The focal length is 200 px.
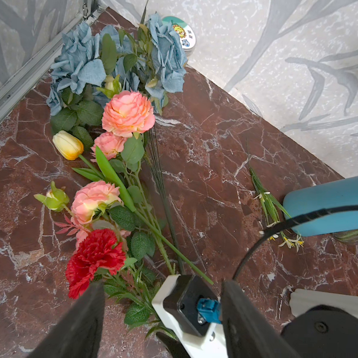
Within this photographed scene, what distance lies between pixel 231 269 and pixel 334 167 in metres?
0.504

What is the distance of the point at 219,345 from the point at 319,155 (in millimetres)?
647

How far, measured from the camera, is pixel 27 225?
0.261 metres

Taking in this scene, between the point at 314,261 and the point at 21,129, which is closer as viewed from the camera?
the point at 21,129

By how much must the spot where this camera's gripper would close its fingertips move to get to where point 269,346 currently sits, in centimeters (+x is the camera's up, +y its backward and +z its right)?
(0.5, 3.5, 3.4)

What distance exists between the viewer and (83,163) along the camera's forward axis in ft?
1.041

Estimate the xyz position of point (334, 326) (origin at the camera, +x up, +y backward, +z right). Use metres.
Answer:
(-0.082, -0.126, 0.091)

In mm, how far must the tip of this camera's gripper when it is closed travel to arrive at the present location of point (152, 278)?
234

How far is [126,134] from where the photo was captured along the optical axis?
27.8cm

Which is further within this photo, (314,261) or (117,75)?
(314,261)

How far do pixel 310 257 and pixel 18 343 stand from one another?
56.4 cm

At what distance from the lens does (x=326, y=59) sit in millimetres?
455

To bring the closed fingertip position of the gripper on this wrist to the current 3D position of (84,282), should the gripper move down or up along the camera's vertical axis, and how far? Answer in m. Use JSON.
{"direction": "down", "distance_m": 0.055}

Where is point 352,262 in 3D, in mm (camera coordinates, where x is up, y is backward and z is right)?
(-203, -561, 449)

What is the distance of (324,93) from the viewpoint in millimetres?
512

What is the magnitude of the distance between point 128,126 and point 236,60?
0.373 meters

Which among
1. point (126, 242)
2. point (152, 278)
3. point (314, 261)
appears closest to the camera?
point (126, 242)

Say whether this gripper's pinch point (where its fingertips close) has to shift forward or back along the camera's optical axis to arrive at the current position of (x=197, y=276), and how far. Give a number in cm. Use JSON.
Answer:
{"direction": "forward", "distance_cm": 6.9}

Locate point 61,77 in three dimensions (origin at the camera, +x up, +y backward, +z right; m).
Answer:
(0.144, -0.289, -0.178)

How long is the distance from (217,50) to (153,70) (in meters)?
0.268

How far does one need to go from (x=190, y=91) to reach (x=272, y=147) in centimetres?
26.2

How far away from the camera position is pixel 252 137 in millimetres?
534

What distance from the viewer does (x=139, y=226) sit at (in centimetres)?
32.7

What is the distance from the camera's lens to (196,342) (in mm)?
152

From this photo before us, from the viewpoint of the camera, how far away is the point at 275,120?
0.595 meters

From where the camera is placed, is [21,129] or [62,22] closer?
[21,129]

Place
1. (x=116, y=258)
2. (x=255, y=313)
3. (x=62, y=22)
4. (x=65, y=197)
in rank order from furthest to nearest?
(x=62, y=22) → (x=65, y=197) → (x=116, y=258) → (x=255, y=313)
